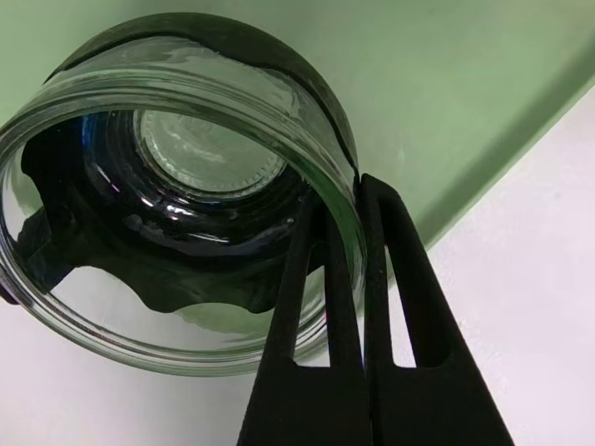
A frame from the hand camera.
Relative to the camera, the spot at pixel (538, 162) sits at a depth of 22.0 centimeters.
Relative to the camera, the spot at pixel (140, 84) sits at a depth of 8.5 centimeters.
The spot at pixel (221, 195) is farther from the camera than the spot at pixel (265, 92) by 3.4 centimeters.
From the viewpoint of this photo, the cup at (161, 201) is 12.3 centimeters away.
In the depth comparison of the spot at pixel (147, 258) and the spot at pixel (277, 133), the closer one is the spot at pixel (277, 133).
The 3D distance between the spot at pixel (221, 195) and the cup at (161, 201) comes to 1.4 centimeters.
